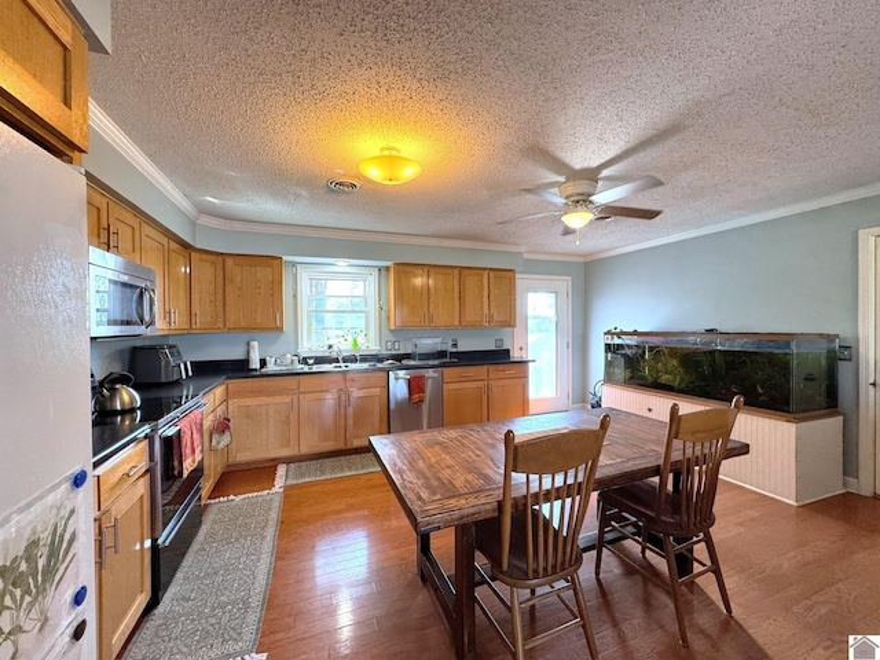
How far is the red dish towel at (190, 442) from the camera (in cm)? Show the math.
Edges: (190, 411), (190, 471)
Actual size ≈ 35.2 cm
Apparent size = 471 - 411 = 60 px
Focal length ≈ 370 px
Distance from the camera = focal length × actual size / apparent size = 370 × 35.2 / 60 = 217.1 cm
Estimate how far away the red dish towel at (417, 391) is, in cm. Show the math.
Edges: (416, 374), (416, 403)
Actual size ≈ 32.1 cm
Apparent size = 403 - 374 = 29 px
Distance from the camera = focal length × actual size / apparent size = 370 × 32.1 / 29 = 409.6 cm
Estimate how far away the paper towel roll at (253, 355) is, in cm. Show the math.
Edges: (253, 340), (254, 370)
Actual size ≈ 31.4 cm
Apparent size = √((254 - 253)² + (370 - 340)²) = 30 px
Distance from the camera = focal length × actual size / apparent size = 370 × 31.4 / 30 = 387.3 cm
